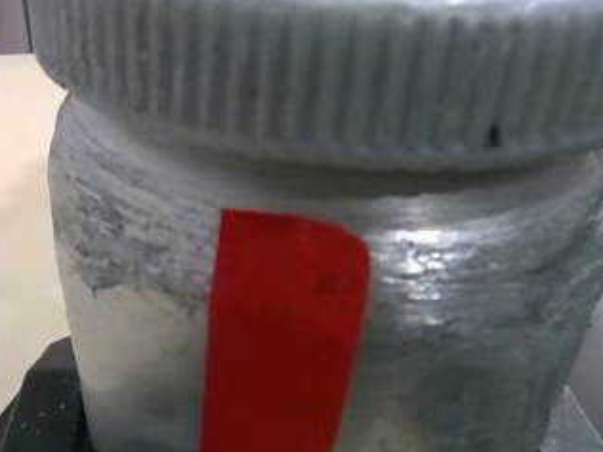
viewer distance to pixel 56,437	6.6 centimetres
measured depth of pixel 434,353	5.5 centimetres
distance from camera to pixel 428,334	5.5 centimetres
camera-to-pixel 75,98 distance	6.1 centimetres
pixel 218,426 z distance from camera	5.6 centimetres
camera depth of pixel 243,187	5.4 centimetres
